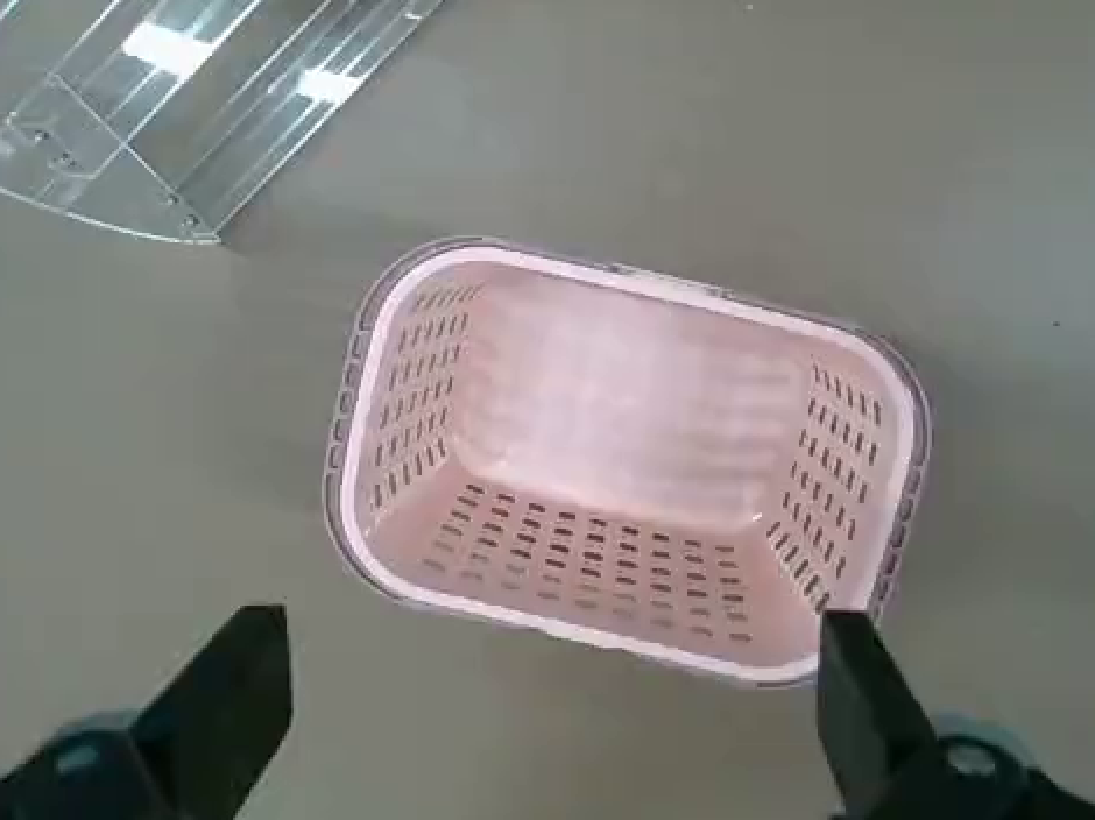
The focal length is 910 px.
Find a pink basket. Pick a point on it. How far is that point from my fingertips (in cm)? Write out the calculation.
Where the fingertips would meet: pixel (559, 623), depth ~ 15.6 cm
Pink basket: pixel (653, 467), depth ~ 63.7 cm
Forward = object depth - fingertip depth = 63.7 - 15.6 = 48.1 cm
Right of the fingertips ~ 4.1 cm
Down from the fingertips ~ 4.6 cm
Total distance = sqrt(forward**2 + right**2 + down**2) = sqrt(48.1**2 + 4.1**2 + 4.6**2) = 48.5 cm
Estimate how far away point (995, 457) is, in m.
0.64
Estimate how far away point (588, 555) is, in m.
0.57
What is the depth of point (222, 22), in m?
0.61
